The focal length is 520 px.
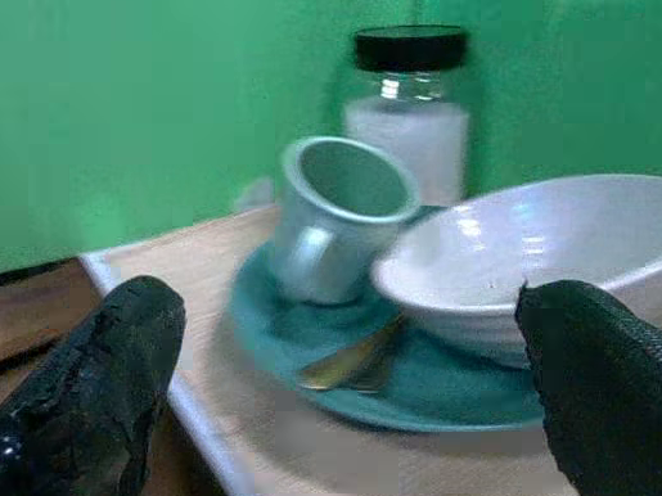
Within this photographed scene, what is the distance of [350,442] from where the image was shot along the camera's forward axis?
0.236 m

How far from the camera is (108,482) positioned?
0.219 ft

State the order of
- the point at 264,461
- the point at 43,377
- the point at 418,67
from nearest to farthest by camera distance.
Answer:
the point at 43,377
the point at 264,461
the point at 418,67

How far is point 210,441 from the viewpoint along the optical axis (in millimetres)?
239

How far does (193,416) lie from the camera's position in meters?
0.251

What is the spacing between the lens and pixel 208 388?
0.269 m

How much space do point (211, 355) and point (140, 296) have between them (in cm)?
21.4

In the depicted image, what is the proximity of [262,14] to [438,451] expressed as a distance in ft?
1.166

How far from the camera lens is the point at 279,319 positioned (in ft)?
0.986

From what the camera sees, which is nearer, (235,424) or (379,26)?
(235,424)

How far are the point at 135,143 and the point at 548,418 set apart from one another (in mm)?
392

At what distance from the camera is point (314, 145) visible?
31.1 cm

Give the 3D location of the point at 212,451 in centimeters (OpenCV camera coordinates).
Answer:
(-5.4, 9.3, 23.3)

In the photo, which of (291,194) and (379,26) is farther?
(379,26)

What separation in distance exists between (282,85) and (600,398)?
1.364 feet

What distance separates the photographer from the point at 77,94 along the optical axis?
0.384 m

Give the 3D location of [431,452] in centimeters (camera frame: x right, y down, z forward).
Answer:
(4.4, 9.1, 22.9)

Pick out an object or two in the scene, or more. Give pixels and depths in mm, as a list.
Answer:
- brass-coloured spoon [355,359]: 272 mm
